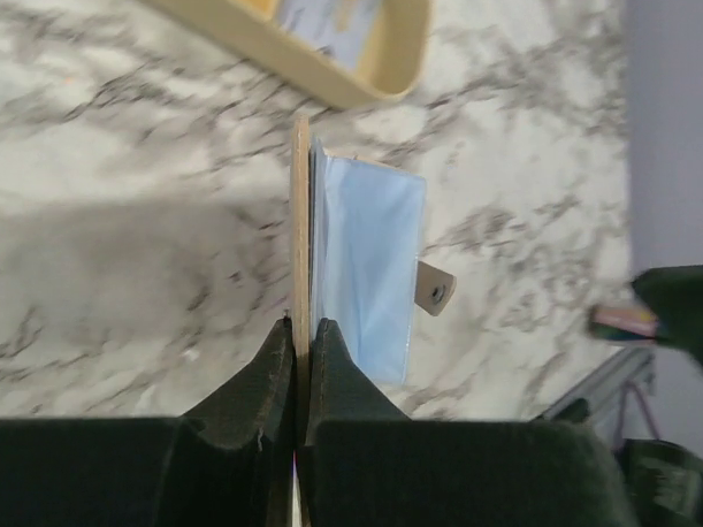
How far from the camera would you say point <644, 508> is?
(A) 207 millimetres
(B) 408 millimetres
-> (B)
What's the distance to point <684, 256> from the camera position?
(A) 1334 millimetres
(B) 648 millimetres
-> (B)
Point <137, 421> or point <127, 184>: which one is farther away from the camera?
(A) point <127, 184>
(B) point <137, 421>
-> (A)
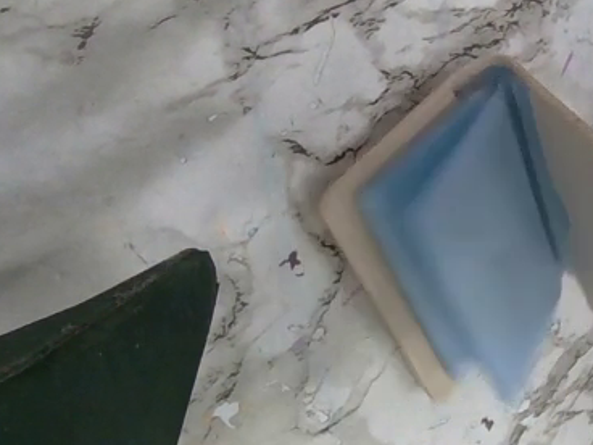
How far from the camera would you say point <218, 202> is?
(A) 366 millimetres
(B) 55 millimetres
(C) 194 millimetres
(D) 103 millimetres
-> (C)
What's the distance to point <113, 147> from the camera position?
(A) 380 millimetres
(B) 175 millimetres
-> (B)
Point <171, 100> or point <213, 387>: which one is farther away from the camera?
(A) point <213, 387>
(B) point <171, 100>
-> (A)
